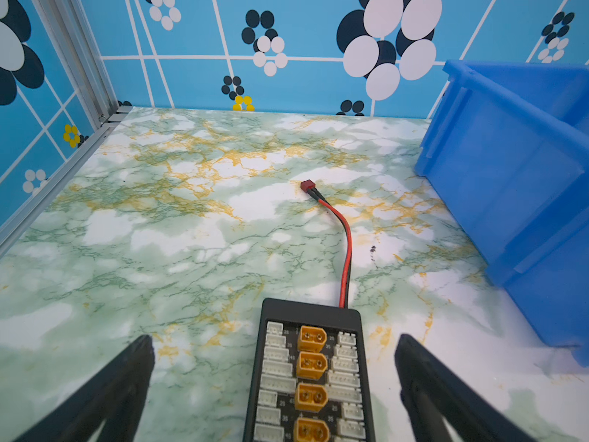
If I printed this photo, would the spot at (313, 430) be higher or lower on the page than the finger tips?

In the photo, the spot at (313, 430) appears lower than the finger tips.

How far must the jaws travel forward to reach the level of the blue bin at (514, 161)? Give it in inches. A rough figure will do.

5 inches from the fingertips.

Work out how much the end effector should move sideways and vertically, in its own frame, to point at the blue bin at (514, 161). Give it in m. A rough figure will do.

It's 0.19 meters to the right and 0.03 meters up in the gripper's frame.

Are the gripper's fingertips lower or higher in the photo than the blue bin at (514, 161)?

In the photo, the gripper's fingertips appear lower than the blue bin at (514, 161).

